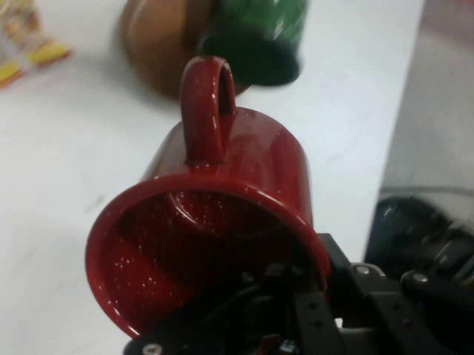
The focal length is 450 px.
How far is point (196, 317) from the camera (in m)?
0.12
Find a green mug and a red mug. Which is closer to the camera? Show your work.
Green mug: at (255, 33), depth ≈ 33.3 cm
Red mug: at (219, 206), depth ≈ 21.9 cm
Compare the depths: 21.9 < 33.3
Closer: red mug
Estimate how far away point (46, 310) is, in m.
0.42
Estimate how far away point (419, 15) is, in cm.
51.6
